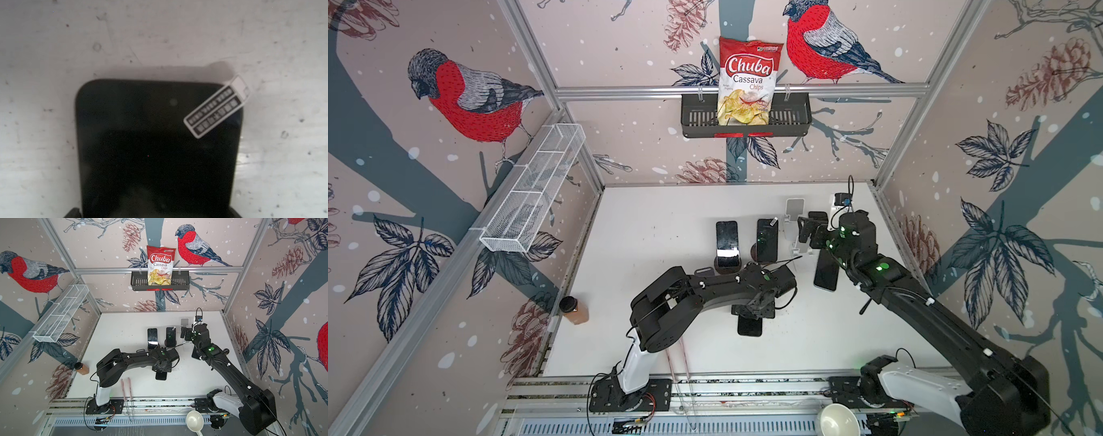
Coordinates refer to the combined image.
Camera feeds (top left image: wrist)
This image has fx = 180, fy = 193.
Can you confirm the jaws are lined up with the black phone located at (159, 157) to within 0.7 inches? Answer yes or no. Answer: No
